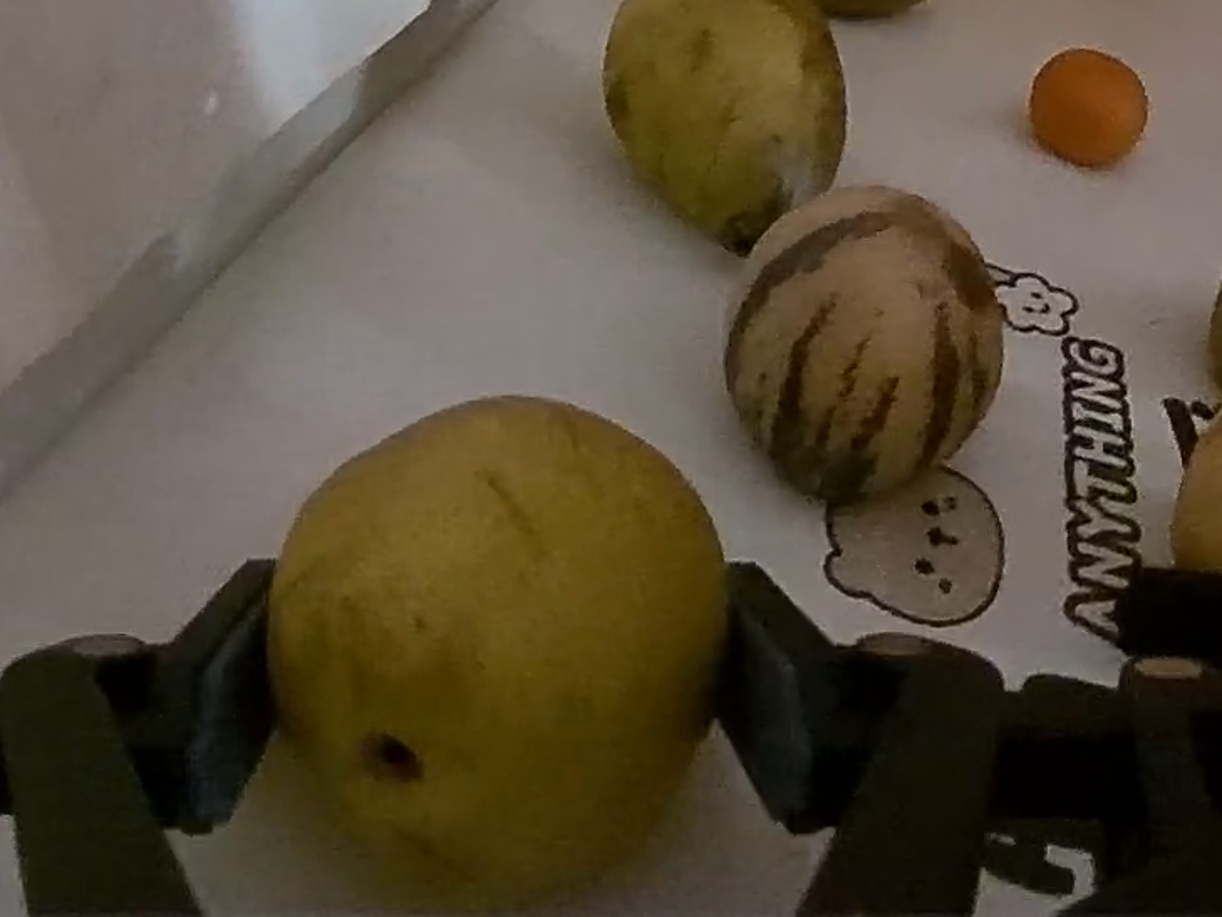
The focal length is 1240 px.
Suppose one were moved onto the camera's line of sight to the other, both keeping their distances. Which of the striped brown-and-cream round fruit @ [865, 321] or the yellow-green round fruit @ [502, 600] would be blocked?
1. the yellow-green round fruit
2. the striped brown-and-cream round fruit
2
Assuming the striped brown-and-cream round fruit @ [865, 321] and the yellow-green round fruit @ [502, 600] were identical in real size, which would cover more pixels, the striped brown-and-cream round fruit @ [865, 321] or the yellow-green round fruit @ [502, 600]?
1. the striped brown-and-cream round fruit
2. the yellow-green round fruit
2
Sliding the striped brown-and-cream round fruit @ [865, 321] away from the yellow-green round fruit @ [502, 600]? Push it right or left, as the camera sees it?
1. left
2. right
2
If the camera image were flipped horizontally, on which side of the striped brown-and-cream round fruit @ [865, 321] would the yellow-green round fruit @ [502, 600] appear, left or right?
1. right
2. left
1
